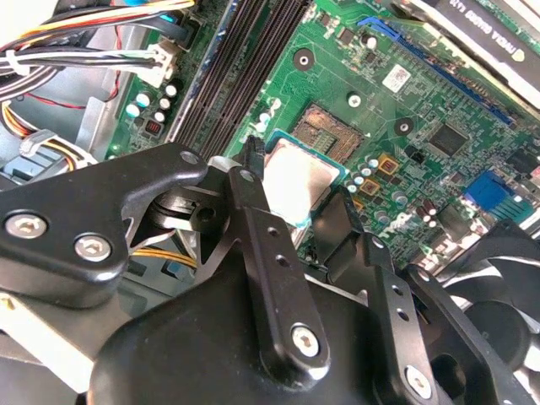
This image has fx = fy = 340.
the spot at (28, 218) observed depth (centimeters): 6.4
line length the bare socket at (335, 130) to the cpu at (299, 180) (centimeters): 7.3
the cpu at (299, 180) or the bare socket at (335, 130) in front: cpu
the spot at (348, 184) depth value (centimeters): 22.4
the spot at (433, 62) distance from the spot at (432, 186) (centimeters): 9.2
